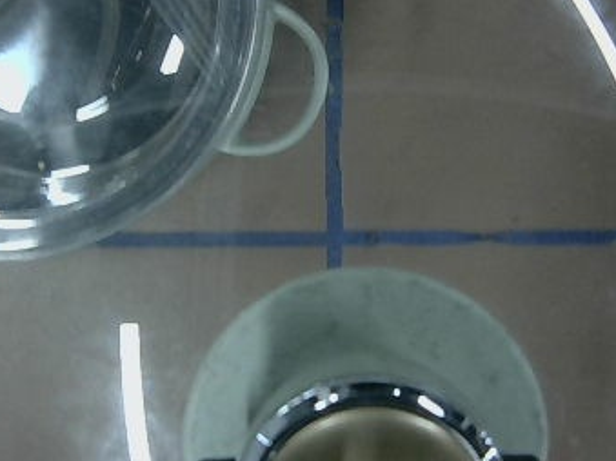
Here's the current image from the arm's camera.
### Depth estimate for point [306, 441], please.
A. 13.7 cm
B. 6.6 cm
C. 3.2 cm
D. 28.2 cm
A

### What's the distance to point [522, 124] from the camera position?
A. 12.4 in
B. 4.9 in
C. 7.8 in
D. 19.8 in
D

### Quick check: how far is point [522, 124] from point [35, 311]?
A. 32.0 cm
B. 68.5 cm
A

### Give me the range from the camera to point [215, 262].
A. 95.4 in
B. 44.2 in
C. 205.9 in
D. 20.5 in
D

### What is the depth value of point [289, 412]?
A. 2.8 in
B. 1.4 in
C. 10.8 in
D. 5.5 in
D

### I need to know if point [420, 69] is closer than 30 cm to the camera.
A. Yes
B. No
B

